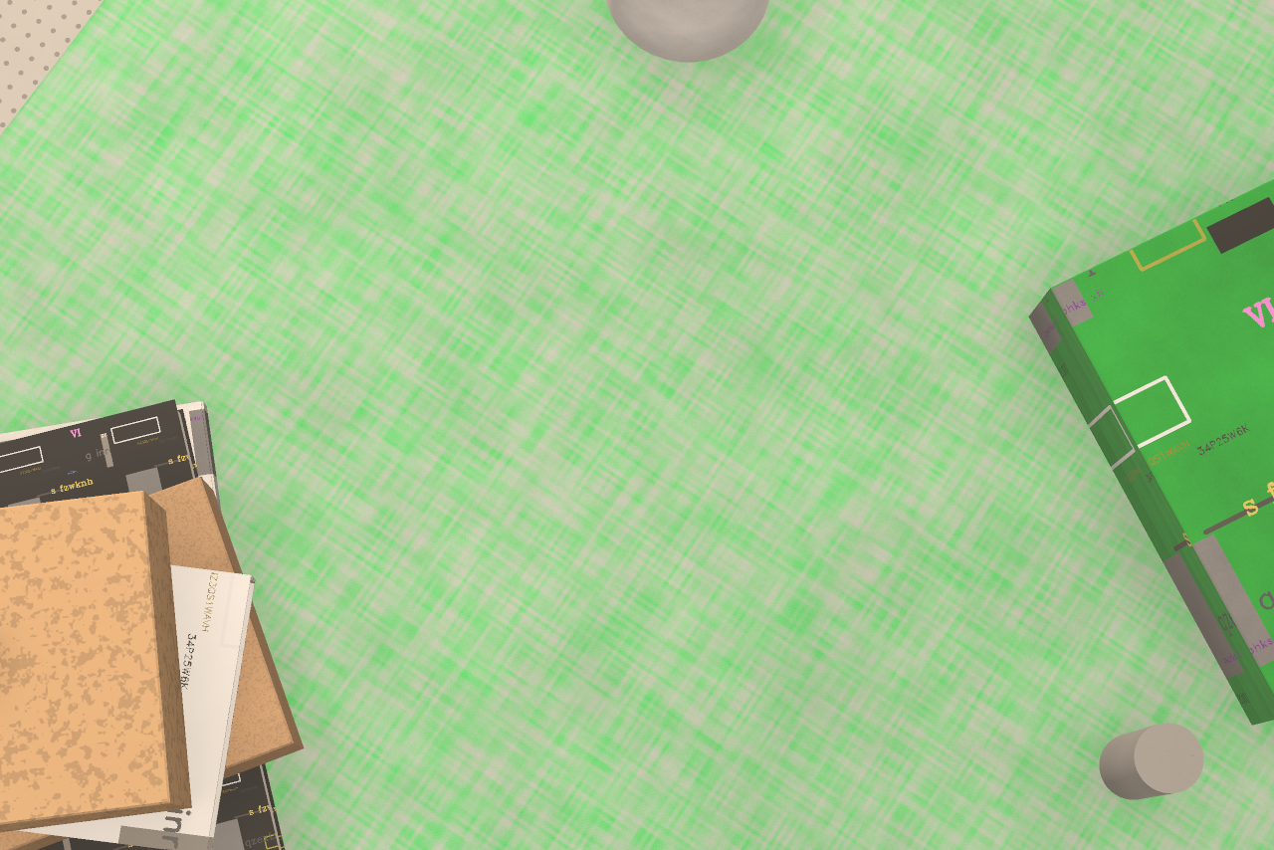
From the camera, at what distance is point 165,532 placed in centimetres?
95.3

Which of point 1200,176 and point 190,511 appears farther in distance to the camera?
point 1200,176

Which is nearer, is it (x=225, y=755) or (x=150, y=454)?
(x=225, y=755)

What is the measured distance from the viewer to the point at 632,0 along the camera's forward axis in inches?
41.26

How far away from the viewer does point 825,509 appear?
41.44 inches

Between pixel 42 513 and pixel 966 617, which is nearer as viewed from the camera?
pixel 42 513

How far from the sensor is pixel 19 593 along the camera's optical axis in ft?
2.958

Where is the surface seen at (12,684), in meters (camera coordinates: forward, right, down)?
(0.894, -0.246, 0.102)

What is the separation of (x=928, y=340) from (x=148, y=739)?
40.8 centimetres

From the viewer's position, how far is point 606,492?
3.451 ft

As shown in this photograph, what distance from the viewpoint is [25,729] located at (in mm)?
891

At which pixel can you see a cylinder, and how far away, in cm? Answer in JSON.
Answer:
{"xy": [1152, 761], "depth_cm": 96.5}

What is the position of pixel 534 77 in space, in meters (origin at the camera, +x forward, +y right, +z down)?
(1.092, -0.049, -0.167)

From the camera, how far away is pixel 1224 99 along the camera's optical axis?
43.21 inches

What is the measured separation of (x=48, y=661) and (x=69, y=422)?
0.186m

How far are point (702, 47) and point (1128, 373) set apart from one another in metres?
0.253

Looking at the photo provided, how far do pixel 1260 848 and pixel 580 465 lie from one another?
0.354m

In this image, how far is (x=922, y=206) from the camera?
108.3 cm
